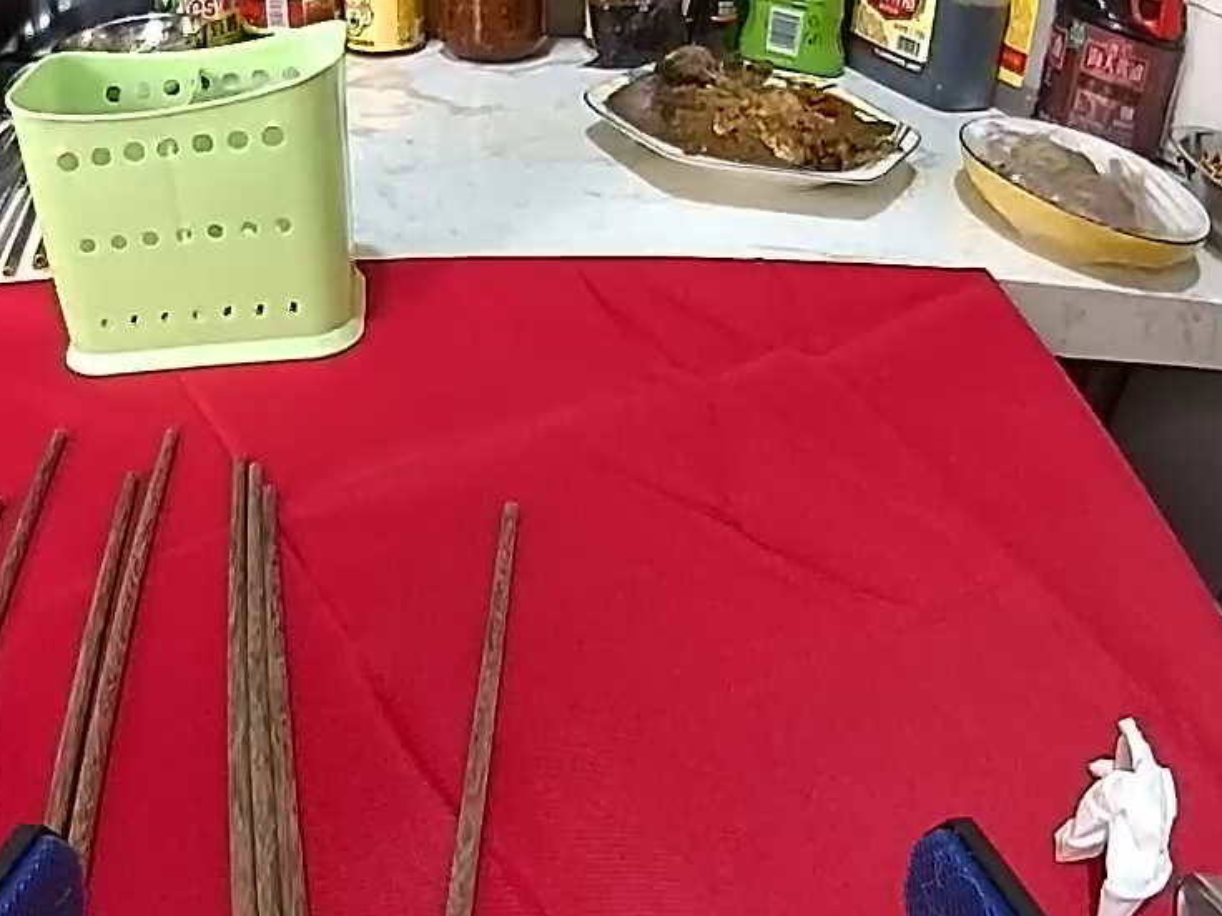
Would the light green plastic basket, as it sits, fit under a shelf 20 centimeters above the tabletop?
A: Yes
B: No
A
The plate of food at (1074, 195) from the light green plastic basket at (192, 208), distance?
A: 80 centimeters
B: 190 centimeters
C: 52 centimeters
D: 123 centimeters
C
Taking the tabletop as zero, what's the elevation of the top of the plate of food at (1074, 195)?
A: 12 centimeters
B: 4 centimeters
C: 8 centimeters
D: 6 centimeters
B
